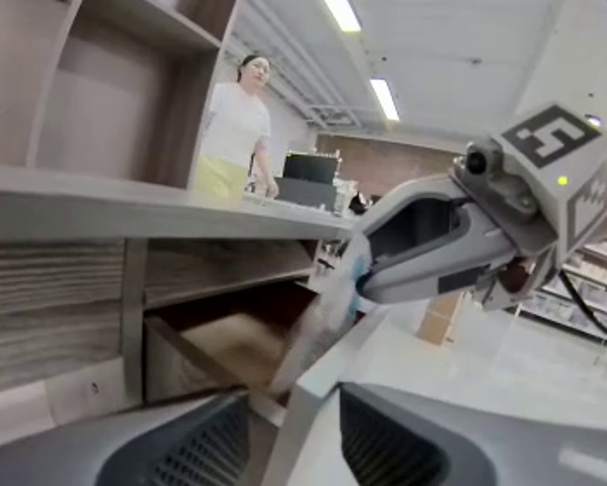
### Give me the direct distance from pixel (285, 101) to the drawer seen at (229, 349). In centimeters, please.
506.7

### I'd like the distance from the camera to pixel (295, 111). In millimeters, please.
4804

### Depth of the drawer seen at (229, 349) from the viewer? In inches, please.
8.2

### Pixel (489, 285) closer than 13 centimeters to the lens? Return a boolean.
False

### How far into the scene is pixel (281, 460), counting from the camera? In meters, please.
0.101

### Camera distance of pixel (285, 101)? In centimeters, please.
449.9

